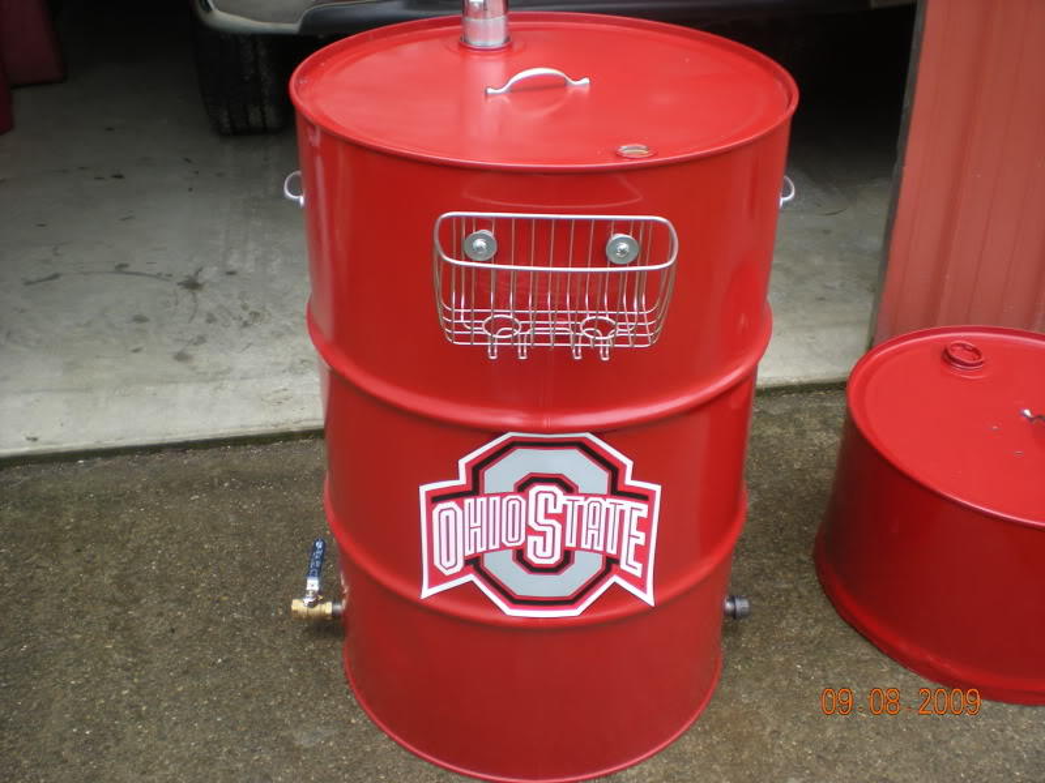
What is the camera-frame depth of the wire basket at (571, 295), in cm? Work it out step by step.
Edges: (433, 283), (673, 286)
Actual span across the line of sight ≈ 23.1 cm
Span in pixels = √((673 − 433)² + (286 − 283)²) = 240 px
Focal length ≈ 1150 px
Distance = focal length × actual span / span in pixels = 1150 × 23.1 / 240 = 110.7 cm
